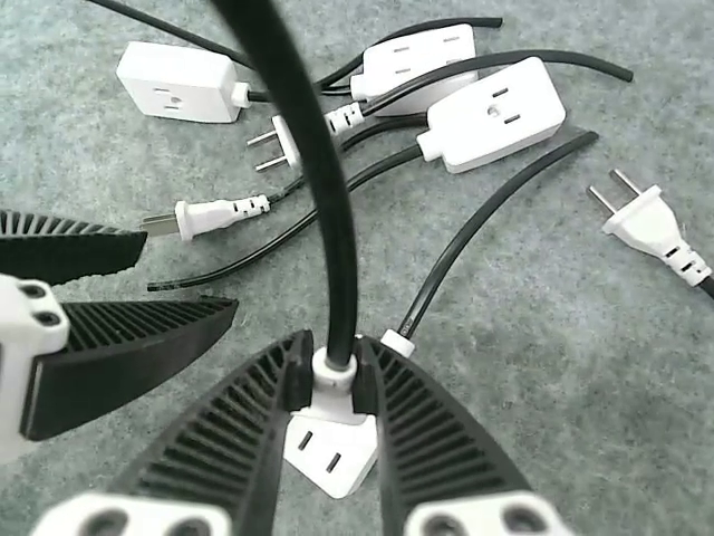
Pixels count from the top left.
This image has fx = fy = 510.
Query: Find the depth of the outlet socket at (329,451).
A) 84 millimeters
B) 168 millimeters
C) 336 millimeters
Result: B)
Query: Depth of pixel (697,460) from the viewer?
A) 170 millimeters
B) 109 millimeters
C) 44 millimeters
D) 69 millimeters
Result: A)
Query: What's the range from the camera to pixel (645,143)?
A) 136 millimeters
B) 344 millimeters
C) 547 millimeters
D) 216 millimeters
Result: D)
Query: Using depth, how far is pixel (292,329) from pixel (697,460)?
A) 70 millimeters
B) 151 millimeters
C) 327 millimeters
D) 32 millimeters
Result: B)
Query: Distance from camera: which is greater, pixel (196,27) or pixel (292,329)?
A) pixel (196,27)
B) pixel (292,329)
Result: A)
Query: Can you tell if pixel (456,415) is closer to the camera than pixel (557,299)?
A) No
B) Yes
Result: B)
